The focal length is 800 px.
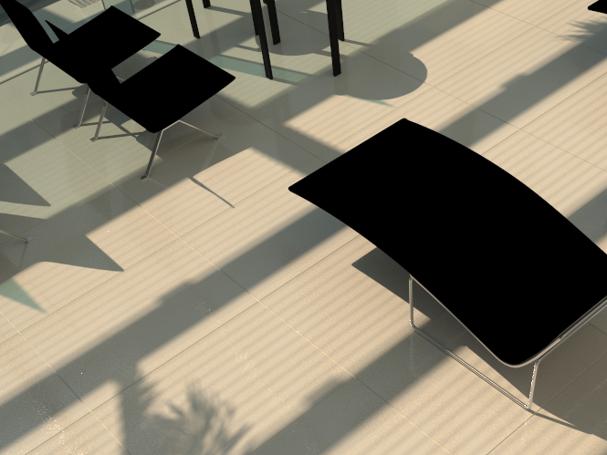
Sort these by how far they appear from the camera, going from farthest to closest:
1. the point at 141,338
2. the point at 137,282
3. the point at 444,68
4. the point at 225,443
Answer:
the point at 444,68 > the point at 137,282 > the point at 141,338 > the point at 225,443

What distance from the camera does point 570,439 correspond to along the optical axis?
365 centimetres

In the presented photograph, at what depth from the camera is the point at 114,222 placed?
17.6 feet

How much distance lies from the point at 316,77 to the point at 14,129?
229 centimetres

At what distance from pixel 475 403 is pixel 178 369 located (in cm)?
160

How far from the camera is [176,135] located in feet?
19.9

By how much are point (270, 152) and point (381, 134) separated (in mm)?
1052

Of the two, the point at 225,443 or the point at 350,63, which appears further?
the point at 350,63

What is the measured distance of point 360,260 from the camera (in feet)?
15.8

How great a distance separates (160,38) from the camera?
23.6ft

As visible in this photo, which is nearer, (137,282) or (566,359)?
(566,359)

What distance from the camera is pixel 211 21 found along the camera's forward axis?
7.34 metres

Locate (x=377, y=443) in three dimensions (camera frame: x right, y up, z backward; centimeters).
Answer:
(36, -104, -376)

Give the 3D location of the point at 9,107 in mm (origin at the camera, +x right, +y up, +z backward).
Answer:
(-2259, 883, -6637)

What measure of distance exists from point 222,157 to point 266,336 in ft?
5.80

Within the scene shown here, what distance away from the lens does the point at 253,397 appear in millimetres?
4088

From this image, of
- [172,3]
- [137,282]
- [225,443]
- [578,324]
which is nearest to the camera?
[578,324]

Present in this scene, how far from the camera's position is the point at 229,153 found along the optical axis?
19.1 ft

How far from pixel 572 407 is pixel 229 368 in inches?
70.8

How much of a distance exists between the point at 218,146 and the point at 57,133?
4.19ft

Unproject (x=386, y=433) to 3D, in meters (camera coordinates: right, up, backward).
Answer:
(0.41, -1.00, -3.80)

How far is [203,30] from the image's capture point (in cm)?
723

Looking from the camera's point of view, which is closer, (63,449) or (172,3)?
(63,449)
